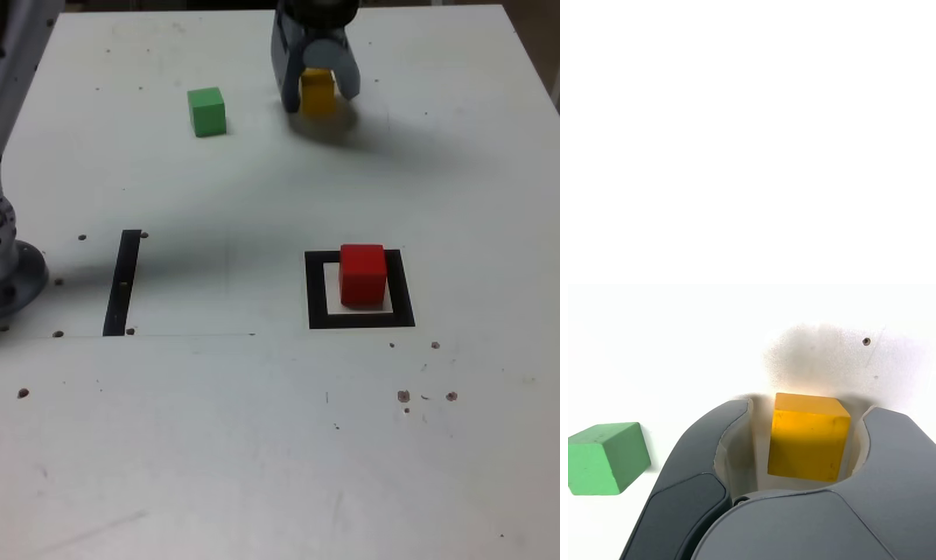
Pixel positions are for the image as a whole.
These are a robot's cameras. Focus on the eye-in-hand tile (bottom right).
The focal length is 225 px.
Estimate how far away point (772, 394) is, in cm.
15.4
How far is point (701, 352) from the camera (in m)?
0.15
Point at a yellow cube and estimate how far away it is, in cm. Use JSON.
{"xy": [808, 436], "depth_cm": 12.0}
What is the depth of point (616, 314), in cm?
15.0
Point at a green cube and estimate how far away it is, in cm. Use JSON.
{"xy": [607, 458], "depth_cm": 14.5}
